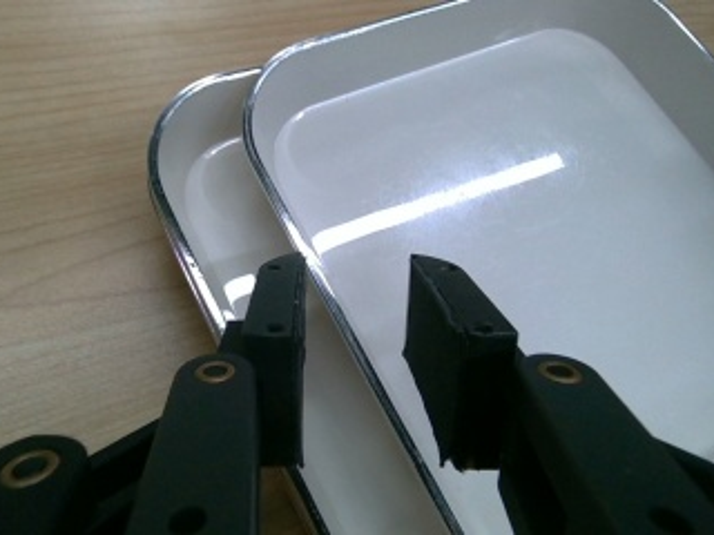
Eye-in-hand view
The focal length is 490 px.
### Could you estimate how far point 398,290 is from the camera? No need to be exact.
Estimated at 0.13 m.

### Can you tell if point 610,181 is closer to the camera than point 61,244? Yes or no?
no

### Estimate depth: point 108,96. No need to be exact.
0.14 m.

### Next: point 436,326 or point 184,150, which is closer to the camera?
Going with point 436,326.

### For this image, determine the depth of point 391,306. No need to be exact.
About 0.13 m.

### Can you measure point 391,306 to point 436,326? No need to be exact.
Just about 0.05 m.

